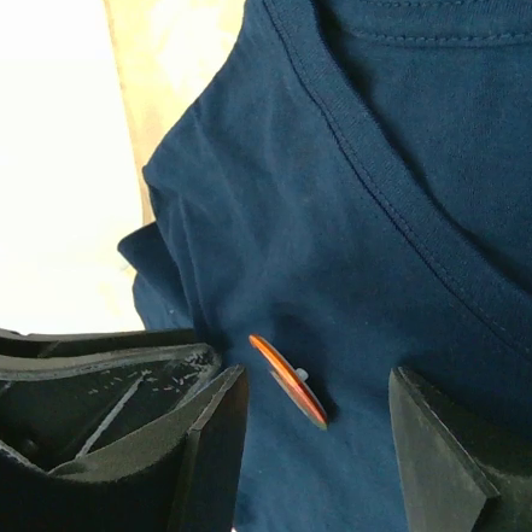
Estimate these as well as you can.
[request] Left or right of the gripper: the clothing at (414, 218)?
A: left
B: right
[reply] B
[request] How far must the jaws travel forward to reach the level of the clothing at (414, 218)? A rough figure will do.
[reply] 6 mm
